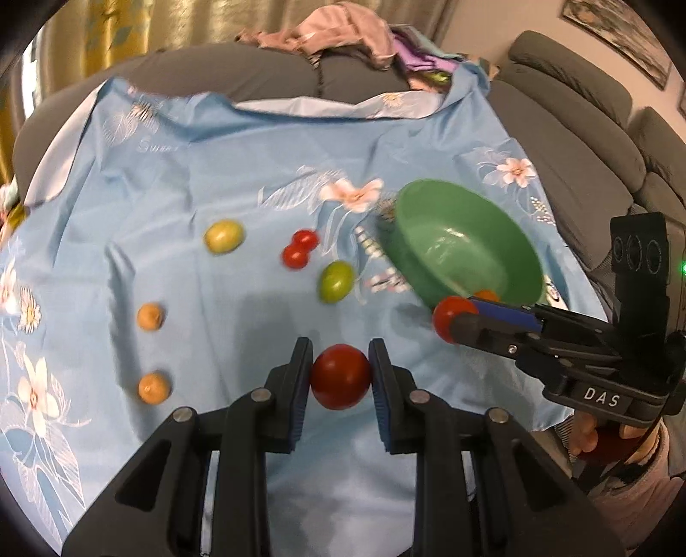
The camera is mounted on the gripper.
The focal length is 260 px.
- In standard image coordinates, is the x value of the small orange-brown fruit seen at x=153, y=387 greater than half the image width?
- No
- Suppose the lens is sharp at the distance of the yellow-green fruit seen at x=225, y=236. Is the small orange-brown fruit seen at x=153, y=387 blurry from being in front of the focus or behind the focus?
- In front of the focus
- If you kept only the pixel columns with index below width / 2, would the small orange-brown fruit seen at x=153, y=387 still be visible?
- Yes
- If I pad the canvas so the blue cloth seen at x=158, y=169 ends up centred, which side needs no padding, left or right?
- Right
